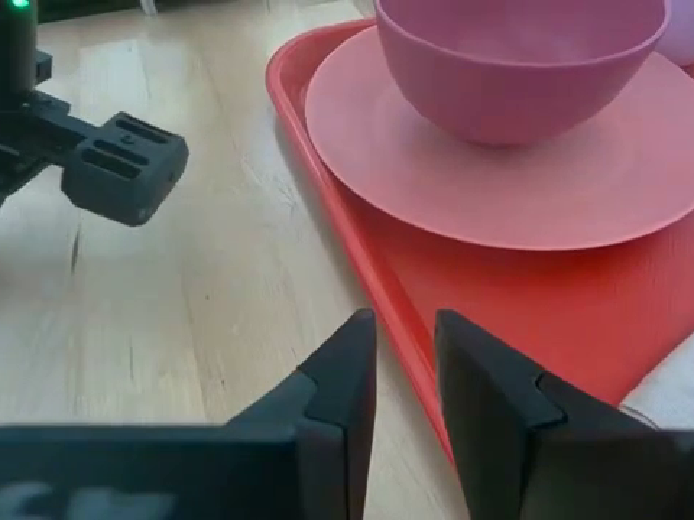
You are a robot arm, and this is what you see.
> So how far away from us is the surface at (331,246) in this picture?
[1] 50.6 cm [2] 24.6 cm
2
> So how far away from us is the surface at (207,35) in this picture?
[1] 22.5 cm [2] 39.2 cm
2
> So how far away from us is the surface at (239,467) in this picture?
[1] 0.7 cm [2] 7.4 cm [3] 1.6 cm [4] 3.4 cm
4
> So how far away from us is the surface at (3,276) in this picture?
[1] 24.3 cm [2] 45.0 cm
1
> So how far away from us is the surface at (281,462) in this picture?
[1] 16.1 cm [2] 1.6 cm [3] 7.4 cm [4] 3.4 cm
4
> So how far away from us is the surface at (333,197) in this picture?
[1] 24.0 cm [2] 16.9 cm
1
